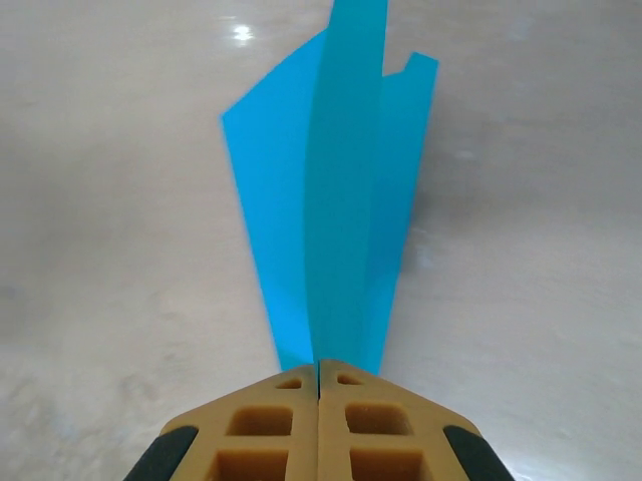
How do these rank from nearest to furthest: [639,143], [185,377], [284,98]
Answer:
[639,143] → [284,98] → [185,377]

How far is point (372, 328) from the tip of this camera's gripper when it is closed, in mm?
83

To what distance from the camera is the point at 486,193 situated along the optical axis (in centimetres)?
16.2

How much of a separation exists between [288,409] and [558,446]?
0.456 feet

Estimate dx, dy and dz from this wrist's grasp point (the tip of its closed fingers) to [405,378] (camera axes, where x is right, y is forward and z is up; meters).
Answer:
(0.038, 0.081, -0.029)

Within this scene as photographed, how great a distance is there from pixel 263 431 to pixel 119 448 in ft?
0.732

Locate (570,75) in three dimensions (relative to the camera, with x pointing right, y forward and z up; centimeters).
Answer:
(9.6, 15.0, 6.2)

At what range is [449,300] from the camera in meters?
0.168

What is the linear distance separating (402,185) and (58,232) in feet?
0.745

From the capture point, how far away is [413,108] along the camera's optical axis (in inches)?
6.66

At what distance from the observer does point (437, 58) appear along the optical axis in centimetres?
16.7

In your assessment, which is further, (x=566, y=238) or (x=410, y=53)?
(x=410, y=53)

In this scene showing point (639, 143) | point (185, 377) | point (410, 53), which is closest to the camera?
point (639, 143)

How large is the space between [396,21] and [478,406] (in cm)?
17.0

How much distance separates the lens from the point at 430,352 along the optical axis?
17.1 centimetres

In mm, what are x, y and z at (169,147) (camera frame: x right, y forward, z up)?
(-85, 223, 51)

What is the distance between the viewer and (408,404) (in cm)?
7.1

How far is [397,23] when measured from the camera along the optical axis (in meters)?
0.173

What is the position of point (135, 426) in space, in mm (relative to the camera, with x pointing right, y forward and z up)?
(-110, 236, -114)

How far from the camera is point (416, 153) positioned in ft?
0.561

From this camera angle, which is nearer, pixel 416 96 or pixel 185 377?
pixel 416 96

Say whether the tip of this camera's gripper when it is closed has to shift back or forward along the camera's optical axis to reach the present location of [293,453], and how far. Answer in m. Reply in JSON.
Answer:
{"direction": "back", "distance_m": 0.037}

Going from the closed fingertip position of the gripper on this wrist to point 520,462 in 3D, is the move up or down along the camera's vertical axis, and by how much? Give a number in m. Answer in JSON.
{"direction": "down", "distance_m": 0.057}

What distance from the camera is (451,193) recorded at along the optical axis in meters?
0.167

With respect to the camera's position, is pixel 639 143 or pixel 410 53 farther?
pixel 410 53

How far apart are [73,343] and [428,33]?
27.4 centimetres

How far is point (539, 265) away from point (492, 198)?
0.104ft
